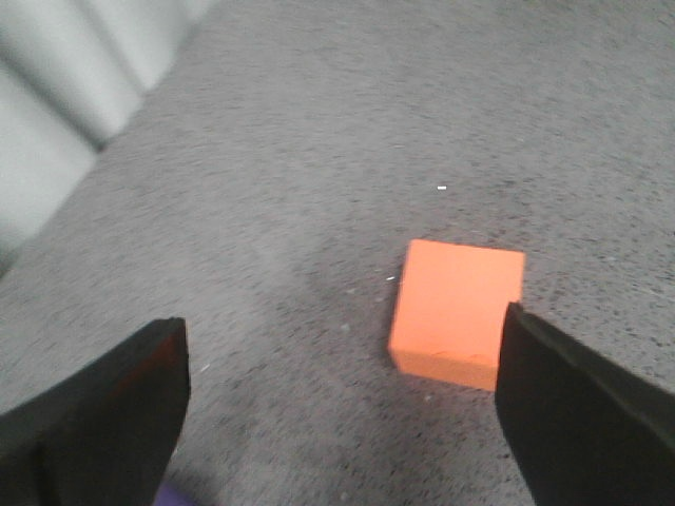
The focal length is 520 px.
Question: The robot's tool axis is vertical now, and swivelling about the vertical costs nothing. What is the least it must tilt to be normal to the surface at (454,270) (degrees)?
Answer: 2

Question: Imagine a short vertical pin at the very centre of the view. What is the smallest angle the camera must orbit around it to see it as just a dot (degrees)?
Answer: 29

